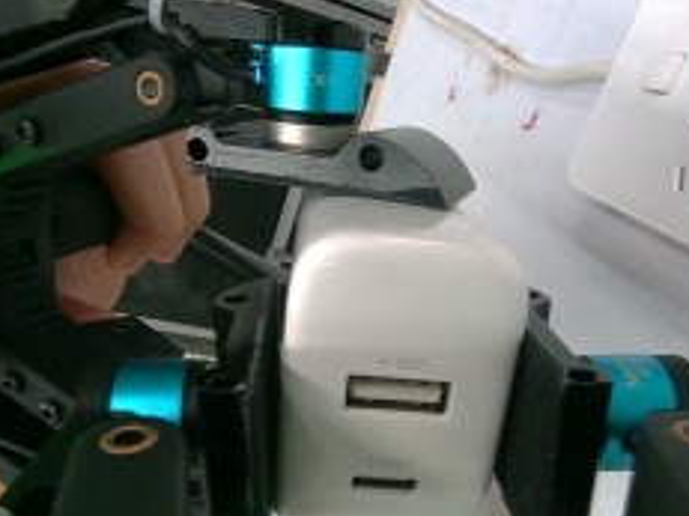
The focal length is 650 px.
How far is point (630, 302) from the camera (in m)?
0.23
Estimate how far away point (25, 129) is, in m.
0.11
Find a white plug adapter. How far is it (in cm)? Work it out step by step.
Position in the image: (407, 296)
Opposite edges: (282, 376), (503, 409)
Apparent size = √((503 − 282)² + (409 − 376)²) = 223 px
Physical size ≈ 3.1 cm
Distance = focal length × physical size / apparent size = 650 × 3.1 / 223 = 9.0 cm
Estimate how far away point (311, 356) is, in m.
0.09
